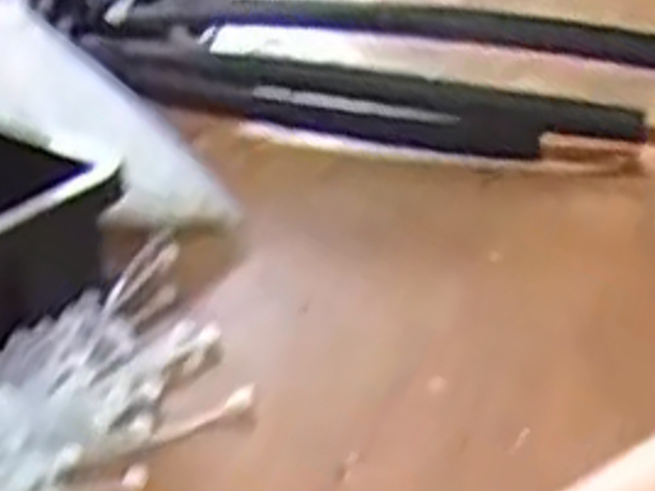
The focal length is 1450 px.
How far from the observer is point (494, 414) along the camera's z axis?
53.1cm

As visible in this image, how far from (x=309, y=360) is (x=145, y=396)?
6.5 cm

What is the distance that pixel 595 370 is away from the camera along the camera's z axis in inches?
21.53

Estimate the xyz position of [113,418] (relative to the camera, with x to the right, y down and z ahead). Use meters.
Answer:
(-0.078, 0.063, 0.536)

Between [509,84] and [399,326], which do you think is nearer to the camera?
[399,326]

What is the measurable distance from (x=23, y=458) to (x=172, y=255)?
0.14 metres

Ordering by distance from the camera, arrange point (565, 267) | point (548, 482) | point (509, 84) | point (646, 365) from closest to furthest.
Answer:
point (548, 482) → point (646, 365) → point (565, 267) → point (509, 84)

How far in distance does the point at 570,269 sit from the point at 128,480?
0.708 feet

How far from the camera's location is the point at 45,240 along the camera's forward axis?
22.87 inches

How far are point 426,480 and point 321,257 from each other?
0.16 m

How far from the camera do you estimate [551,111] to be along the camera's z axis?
67.7 cm

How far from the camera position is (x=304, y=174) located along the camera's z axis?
0.71 meters

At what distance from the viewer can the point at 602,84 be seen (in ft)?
2.23

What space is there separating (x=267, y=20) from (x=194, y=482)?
0.29 m

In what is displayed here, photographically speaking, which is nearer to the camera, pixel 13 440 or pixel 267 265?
pixel 13 440

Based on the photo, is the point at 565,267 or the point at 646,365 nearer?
the point at 646,365

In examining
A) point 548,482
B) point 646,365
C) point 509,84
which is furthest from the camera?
point 509,84

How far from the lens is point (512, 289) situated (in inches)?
23.72

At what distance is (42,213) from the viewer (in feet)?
1.89

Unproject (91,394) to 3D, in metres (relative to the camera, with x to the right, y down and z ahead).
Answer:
(-0.087, 0.055, 0.541)

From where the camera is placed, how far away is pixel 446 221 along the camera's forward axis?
661 mm

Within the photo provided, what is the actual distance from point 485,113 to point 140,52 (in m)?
0.20

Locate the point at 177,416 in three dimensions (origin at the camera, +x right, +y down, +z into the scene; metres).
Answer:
(-0.056, 0.064, 0.543)
